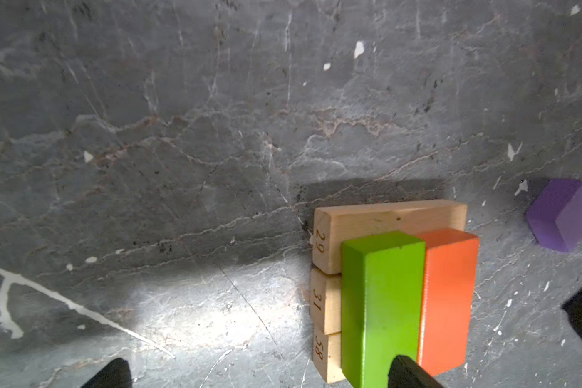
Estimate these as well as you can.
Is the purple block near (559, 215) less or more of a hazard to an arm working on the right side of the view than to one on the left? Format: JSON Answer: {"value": "more"}
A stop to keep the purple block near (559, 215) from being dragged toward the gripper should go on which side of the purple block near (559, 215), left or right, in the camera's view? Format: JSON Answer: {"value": "left"}
